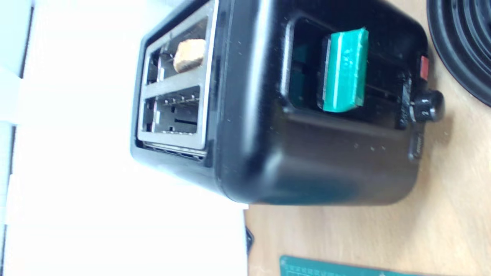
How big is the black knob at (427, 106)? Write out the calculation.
Physical size ≈ 3.0 cm
Opposite edges: (427, 90), (427, 121)
Size in the image = 121 - 90 = 31 px
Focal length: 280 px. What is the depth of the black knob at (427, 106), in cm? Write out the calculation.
Depth = focal length × physical size / size in the image = 280 × 3.0 / 31 = 27.1 cm
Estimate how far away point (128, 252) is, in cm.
41.5
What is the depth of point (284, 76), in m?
0.187
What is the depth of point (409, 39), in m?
0.279
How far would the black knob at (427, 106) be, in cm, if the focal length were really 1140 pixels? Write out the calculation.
Depth = focal length × physical size / size in the image = 1140 × 3.0 / 31 = 110.3 cm
